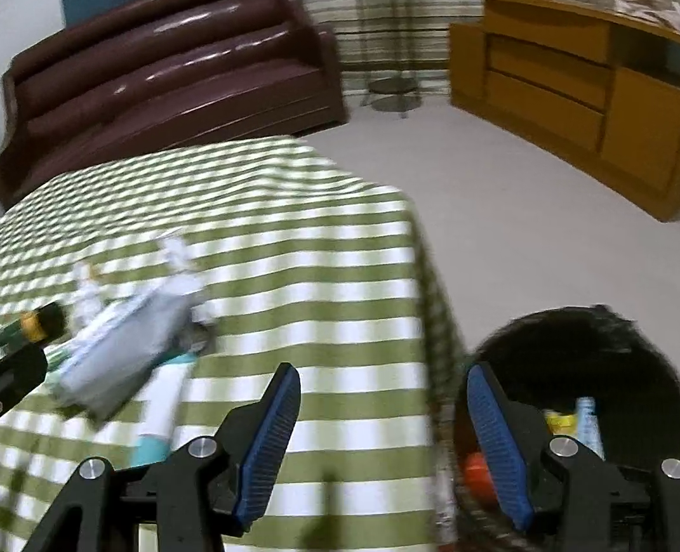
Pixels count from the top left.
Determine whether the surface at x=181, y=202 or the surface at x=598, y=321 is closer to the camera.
The surface at x=598, y=321.
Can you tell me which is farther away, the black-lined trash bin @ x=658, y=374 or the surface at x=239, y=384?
The black-lined trash bin @ x=658, y=374.
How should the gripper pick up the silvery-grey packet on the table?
Pinch it gently by an edge and lift slowly, as other items lie close around it.
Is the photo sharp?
No, it looks somewhat soft, with blur on the items lying on the table.
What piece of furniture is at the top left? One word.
Sofa
